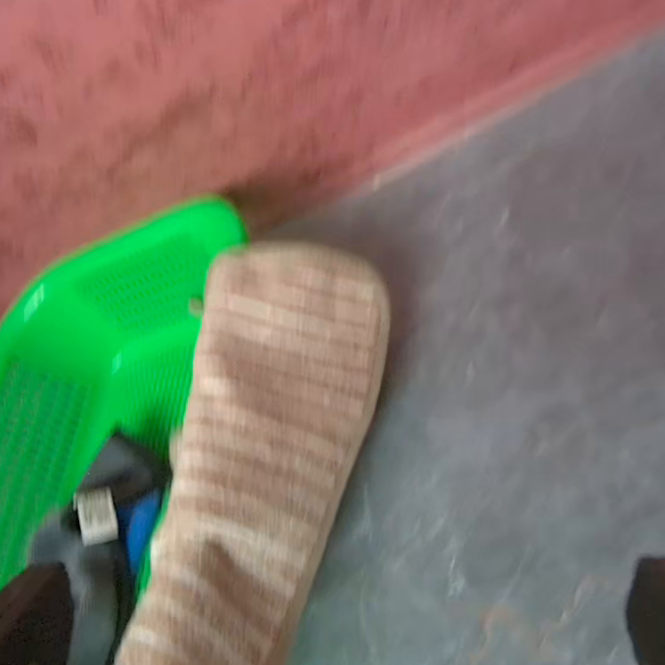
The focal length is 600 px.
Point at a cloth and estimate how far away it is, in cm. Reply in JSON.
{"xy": [295, 303], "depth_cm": 36.1}
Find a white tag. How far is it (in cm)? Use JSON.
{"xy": [99, 525], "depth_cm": 39.3}
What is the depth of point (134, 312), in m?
0.52
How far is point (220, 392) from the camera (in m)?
0.33
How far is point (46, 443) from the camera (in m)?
0.50
